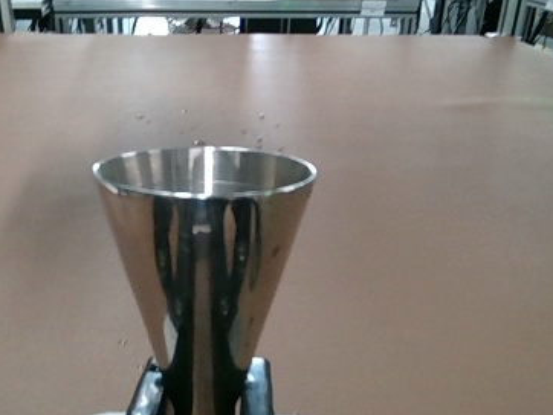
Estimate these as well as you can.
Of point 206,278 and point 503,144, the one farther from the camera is point 503,144.
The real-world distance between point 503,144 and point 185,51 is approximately 0.667 m.
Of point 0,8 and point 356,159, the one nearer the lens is point 356,159.
